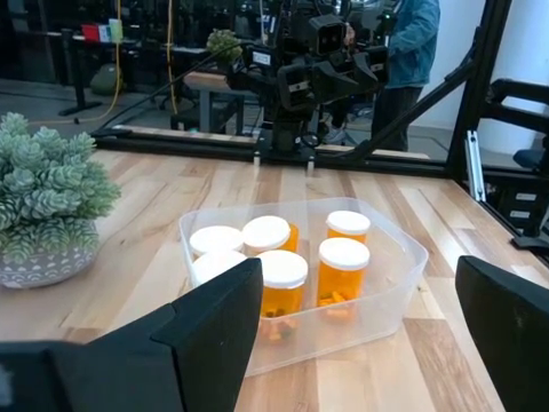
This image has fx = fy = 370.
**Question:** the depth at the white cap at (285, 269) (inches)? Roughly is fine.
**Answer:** 12 inches.

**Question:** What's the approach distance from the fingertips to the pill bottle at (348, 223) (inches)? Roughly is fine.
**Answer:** 11 inches.

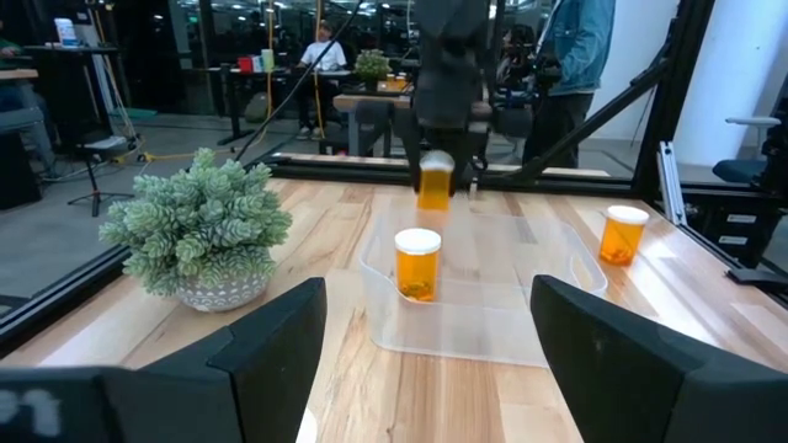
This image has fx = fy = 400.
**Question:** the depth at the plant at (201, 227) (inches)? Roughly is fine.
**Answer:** 13 inches.

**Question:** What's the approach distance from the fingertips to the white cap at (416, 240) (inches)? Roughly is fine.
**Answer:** 11 inches.

